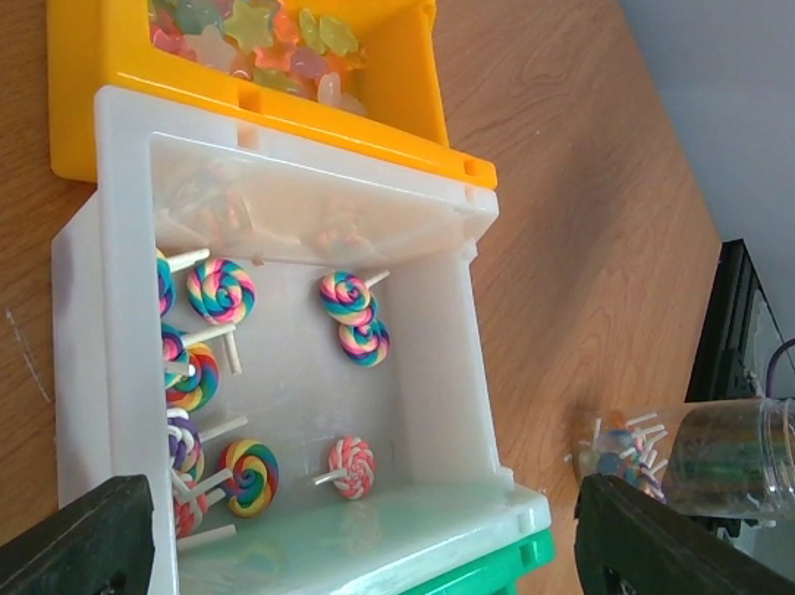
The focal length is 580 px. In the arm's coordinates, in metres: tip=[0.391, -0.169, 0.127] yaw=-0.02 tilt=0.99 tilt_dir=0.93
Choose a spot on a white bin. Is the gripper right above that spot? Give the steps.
White bin: at (192, 178)
Going straight down, the gripper lands at: (120, 501)
Offset right in the picture ≈ -0.014 m, ignoring height (the point only appears right of the landing spot because of the viewpoint)
Offset up in the picture ≈ 0.081 m
Picture right, in the arm's axes = (cos(yaw), sin(yaw)) = (cos(-0.02), sin(-0.02)) = (1.000, -0.020)
Picture up, in the arm's axes = (-sin(yaw), cos(yaw)) = (0.020, 1.000)
Move = offset right × picture right + offset up × picture up = -0.014 × (1.000, -0.020) + 0.081 × (0.020, 1.000) = (-0.012, 0.081) m
New position = tip + move = (0.391, -0.169) + (-0.012, 0.081) = (0.379, -0.088) m
Length of the move = √((-0.012)² + 0.081²) = 0.082 m
Lined up (within 0.02 m)? 0.082 ≥ 0.02, so no
